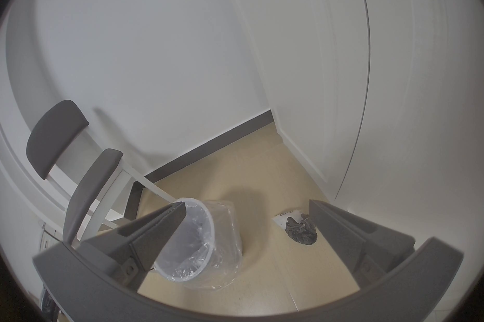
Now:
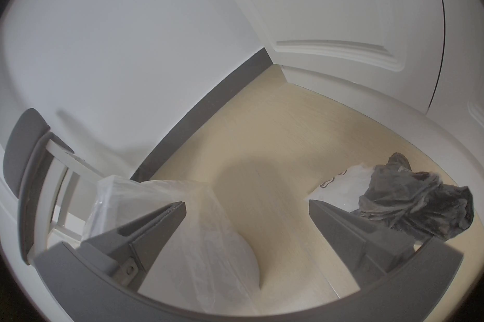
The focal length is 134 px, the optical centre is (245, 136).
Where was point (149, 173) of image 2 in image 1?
[163, 175]
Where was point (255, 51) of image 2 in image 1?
[264, 110]
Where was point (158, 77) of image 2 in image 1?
[195, 114]
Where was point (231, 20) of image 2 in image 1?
[258, 86]
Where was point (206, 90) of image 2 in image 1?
[227, 129]
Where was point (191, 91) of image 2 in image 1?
[216, 128]
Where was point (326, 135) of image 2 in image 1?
[292, 189]
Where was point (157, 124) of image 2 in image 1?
[184, 144]
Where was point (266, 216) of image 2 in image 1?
[252, 222]
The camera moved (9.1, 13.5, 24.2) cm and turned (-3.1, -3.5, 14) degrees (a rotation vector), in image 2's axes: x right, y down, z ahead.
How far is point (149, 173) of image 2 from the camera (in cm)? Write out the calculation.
In image 1: (163, 175)
Lens distortion: too large to triangulate
Depth: about 61.6 cm
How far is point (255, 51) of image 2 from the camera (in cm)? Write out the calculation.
In image 1: (264, 110)
Lens distortion: too large to triangulate
Depth: about 51.2 cm
